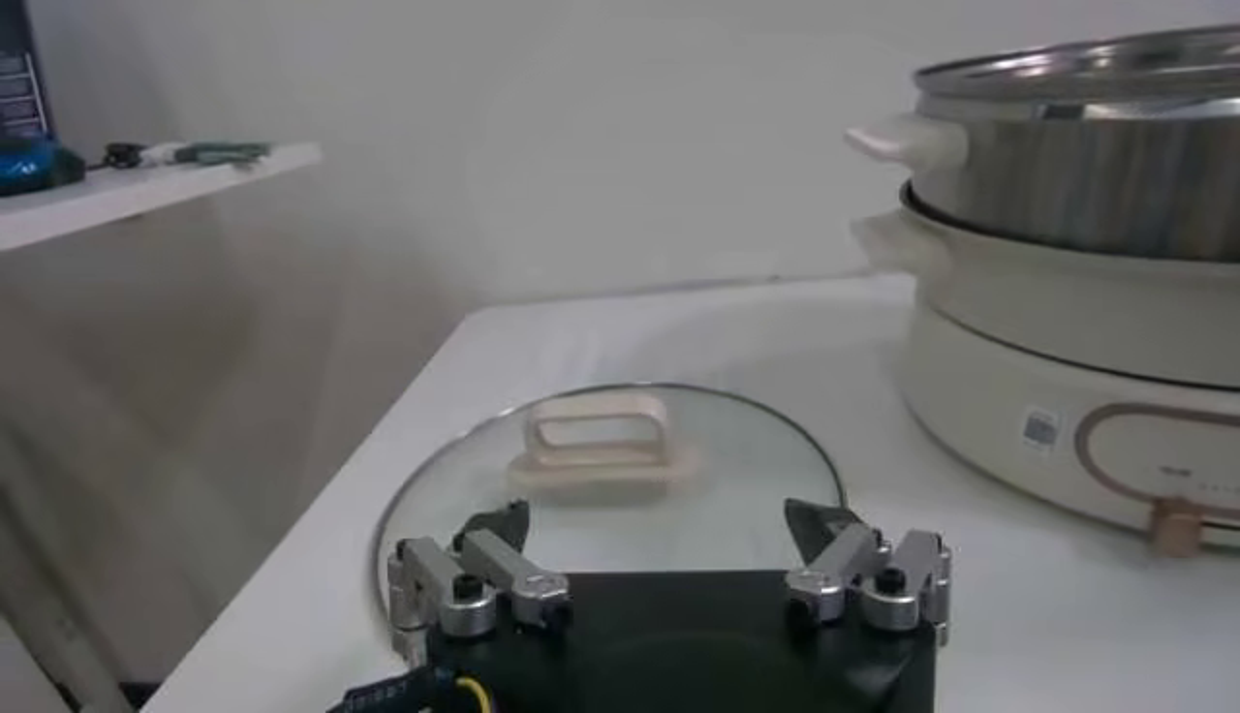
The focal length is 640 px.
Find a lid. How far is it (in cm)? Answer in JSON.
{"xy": [690, 516], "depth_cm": 38.0}
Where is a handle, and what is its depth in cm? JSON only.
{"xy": [911, 140], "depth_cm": 33.0}
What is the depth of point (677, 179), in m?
0.688
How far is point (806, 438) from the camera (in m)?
0.432
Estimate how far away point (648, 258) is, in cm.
73.0
